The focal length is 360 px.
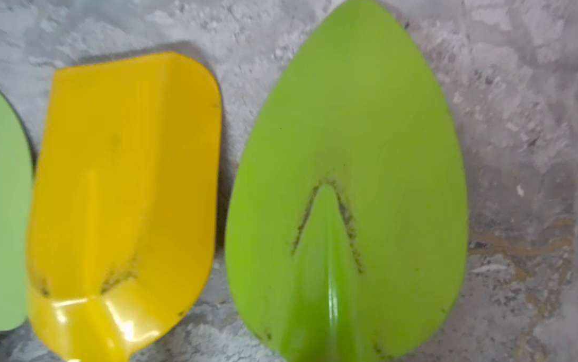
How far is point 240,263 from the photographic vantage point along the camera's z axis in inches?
4.24

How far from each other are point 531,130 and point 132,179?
0.123 meters

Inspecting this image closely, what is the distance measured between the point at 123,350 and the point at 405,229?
0.292 ft

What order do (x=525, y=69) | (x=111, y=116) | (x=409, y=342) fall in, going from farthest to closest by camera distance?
1. (x=111, y=116)
2. (x=525, y=69)
3. (x=409, y=342)

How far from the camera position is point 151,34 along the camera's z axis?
0.466 feet

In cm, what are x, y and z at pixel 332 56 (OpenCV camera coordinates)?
(1.4, -3.4, 10.9)

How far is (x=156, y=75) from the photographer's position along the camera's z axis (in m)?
0.128

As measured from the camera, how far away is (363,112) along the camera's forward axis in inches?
3.87

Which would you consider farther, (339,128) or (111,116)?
(111,116)

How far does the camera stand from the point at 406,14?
114 millimetres

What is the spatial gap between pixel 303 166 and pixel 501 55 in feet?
0.228

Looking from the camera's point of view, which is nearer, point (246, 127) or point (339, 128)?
point (339, 128)

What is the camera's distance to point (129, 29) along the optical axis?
5.70 inches

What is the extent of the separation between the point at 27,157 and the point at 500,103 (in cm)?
16.8

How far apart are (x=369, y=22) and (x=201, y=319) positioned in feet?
0.356

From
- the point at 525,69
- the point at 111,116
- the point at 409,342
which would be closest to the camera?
the point at 409,342

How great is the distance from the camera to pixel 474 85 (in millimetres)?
106

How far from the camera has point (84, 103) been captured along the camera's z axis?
135mm

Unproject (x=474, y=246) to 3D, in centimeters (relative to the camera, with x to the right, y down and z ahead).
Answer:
(5.9, 1.9, 10.3)

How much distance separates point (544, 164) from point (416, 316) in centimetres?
6.2

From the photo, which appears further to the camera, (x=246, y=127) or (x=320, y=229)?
(x=246, y=127)

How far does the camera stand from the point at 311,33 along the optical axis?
12.3cm

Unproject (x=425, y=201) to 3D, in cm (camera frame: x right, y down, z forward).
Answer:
(3.6, 0.5, 8.8)
